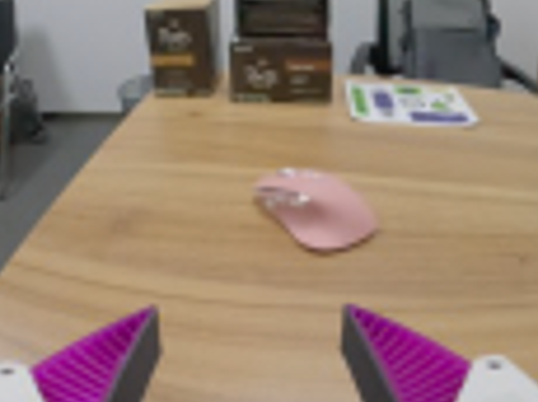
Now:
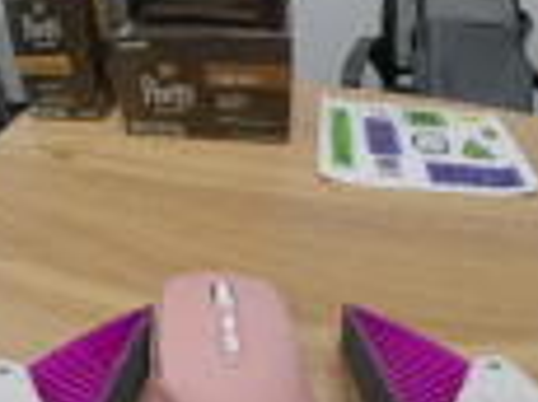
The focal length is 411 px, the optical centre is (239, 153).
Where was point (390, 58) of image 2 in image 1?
[385, 60]
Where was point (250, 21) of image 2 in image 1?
[309, 35]
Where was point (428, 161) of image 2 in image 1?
[410, 111]
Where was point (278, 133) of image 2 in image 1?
[325, 97]
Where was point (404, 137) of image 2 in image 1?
[395, 100]
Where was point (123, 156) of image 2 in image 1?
[236, 113]
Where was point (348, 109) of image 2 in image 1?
[362, 87]
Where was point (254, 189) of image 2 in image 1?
[317, 124]
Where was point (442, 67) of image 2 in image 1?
[426, 65]
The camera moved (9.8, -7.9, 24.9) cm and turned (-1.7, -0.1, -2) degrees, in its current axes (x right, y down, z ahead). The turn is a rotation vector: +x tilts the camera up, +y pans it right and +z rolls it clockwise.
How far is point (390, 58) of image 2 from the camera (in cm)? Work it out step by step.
Match in image 1: (385, 60)
Lens distortion: too large to triangulate
Depth by eye ≈ 104.5 cm
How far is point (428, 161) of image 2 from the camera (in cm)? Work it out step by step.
Match in image 1: (410, 111)
Lens distortion: too large to triangulate
Depth by eye ≈ 32.5 cm
